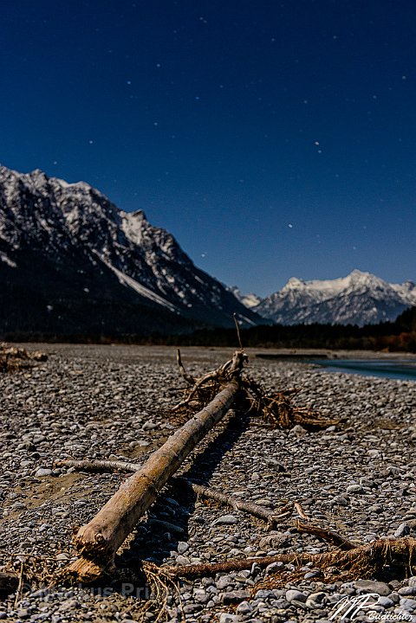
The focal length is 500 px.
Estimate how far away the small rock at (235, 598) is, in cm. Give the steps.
Opposite edges: (220, 600), (250, 593)
Actual size ~ 34.0 cm
Apparent size = sqrt((250 - 220)**2 + (600 - 593)**2) = 31 px
Depth = focal length * actual size / apparent size = 500 * 34.0 / 31 = 548.4 cm
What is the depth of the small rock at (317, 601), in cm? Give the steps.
Opposite edges: (306, 600), (327, 600)
Actual size ~ 23.0 cm
Apparent size = 327 - 306 = 21 px
Depth = focal length * actual size / apparent size = 500 * 23.0 / 21 = 547.6 cm
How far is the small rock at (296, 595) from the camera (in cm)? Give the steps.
Opposite edges: (285, 595), (307, 596)
Actual size ~ 23.6 cm
Apparent size = sqrt((307 - 285)**2 + (596 - 595)**2) = 22 px
Depth = focal length * actual size / apparent size = 500 * 23.6 / 22 = 536.4 cm
